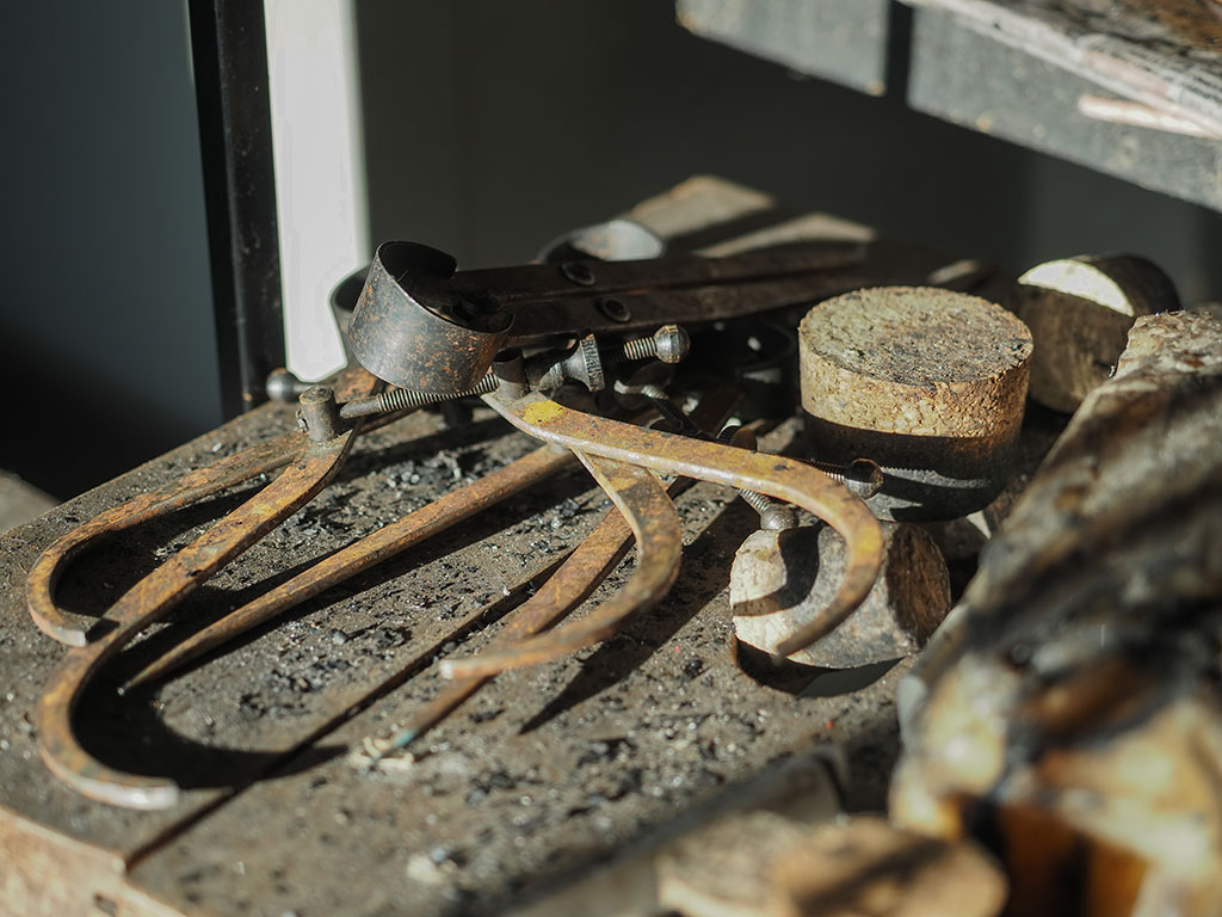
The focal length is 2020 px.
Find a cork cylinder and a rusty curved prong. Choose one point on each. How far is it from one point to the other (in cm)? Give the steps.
Cork cylinder: at (915, 394), depth ≈ 45.0 cm
Rusty curved prong: at (365, 557), depth ≈ 45.0 cm
Offset in the image plane ≈ 12.7 cm
Depth offset = 45.0 - 45.0 = 0.0 cm
Straight-line distance = sqrt(offset in the image plane^2 + depth offset^2) = sqrt(12.7^2 + 0.0^2) = 12.7 cm
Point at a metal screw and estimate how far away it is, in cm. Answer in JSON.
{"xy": [409, 399], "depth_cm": 47.3}
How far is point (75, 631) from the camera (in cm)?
41.7
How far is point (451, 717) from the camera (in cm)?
41.8
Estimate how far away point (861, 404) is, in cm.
45.7
